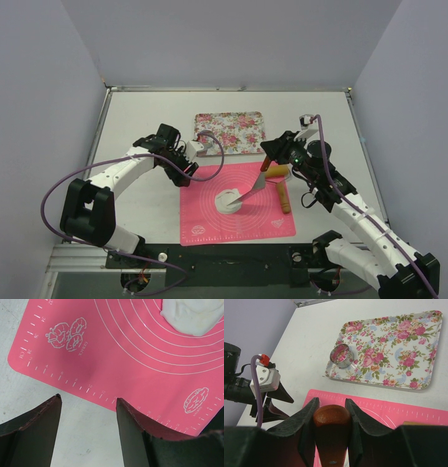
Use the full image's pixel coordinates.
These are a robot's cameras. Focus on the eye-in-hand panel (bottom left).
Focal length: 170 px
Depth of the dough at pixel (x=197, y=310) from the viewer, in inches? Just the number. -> 7.8
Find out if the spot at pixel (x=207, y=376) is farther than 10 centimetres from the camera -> Yes.
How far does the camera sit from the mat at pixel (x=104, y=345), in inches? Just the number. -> 7.7
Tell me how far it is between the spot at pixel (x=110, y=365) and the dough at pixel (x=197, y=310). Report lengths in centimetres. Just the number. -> 11.5
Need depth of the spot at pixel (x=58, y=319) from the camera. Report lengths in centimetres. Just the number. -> 17.2
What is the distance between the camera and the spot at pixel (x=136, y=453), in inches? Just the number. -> 3.1
